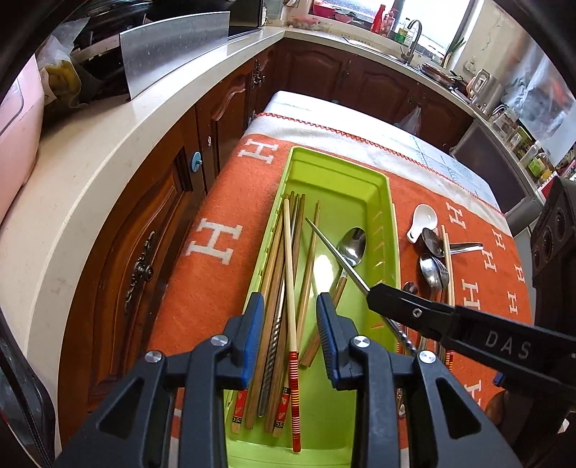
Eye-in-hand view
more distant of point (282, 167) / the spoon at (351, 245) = point (282, 167)
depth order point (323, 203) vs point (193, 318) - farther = point (323, 203)
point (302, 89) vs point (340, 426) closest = point (340, 426)
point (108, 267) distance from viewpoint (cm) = 17.2
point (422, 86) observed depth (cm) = 72.1
